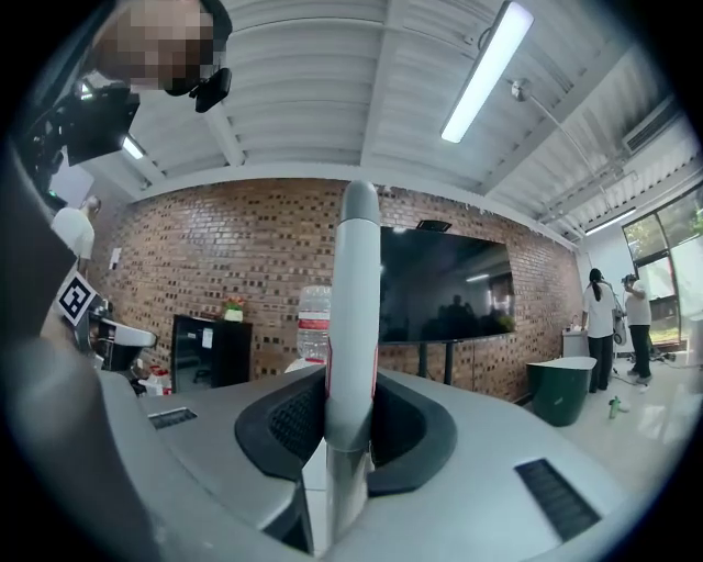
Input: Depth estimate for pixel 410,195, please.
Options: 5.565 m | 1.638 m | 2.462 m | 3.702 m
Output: 1.638 m
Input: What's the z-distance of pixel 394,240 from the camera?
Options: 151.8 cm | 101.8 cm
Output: 101.8 cm
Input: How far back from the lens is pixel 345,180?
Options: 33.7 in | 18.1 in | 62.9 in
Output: 62.9 in
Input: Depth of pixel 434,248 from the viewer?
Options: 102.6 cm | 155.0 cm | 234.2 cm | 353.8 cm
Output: 102.6 cm
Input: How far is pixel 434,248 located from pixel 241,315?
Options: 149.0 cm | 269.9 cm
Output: 149.0 cm
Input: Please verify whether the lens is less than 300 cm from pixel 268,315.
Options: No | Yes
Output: Yes
